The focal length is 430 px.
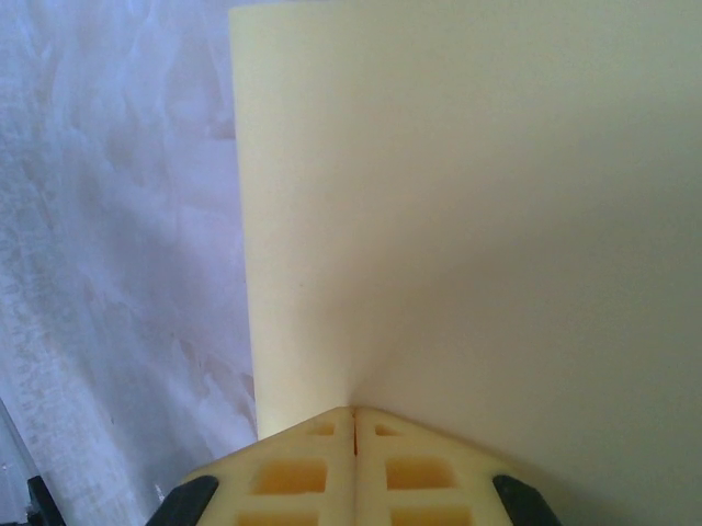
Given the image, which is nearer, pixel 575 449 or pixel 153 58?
pixel 575 449

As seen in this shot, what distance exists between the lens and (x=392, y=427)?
0.264 ft

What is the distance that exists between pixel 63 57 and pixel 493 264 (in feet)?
0.648

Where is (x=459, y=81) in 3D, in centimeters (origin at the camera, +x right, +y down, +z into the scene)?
(1.7, -2.9, 6.6)

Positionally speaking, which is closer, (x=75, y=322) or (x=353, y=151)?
(x=353, y=151)

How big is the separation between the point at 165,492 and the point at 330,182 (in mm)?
174

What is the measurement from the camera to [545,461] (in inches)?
2.68

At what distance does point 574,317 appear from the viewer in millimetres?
61

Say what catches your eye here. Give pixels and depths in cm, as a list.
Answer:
- sheet (472, 219): 6.9 cm

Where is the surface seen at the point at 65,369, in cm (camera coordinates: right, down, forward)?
(-18.3, 6.5, 27.3)

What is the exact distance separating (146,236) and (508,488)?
0.456 feet

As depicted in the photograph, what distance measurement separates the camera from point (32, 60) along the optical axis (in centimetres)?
20.3

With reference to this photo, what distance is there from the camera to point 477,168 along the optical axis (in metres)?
0.067

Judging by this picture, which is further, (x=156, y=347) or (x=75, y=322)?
(x=75, y=322)

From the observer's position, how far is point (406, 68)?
0.236 ft

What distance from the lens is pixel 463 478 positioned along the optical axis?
63 mm

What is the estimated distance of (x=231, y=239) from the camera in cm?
11.7

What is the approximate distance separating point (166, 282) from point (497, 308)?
0.118m
